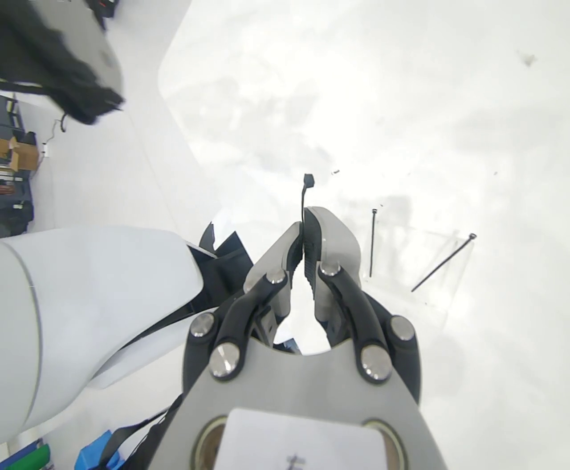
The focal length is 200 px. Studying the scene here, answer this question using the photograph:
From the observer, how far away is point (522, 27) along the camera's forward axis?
18.8 centimetres

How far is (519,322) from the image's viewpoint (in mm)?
196

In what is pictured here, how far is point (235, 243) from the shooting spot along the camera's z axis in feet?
2.494

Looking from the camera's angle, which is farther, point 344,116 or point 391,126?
point 344,116

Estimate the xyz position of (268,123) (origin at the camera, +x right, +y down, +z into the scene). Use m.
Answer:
(-0.055, -0.158, 0.323)

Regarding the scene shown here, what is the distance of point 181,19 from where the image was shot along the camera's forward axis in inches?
57.50

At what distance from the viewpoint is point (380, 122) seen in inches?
9.76

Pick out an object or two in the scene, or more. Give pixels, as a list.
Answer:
- thin black plastic zip tie (309,180)
- clear plastic sheet (426,249)

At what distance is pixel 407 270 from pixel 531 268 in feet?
0.351

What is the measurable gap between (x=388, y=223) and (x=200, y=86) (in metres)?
0.434

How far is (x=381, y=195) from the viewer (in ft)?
0.821

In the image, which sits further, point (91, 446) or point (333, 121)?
point (91, 446)

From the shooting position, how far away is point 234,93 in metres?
0.353

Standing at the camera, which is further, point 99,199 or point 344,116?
point 99,199

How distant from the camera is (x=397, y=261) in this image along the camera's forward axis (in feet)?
0.802

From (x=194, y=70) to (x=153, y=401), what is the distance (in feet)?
9.623

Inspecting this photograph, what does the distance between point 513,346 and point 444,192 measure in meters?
0.167

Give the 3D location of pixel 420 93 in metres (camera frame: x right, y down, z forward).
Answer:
(0.136, -0.146, 0.229)
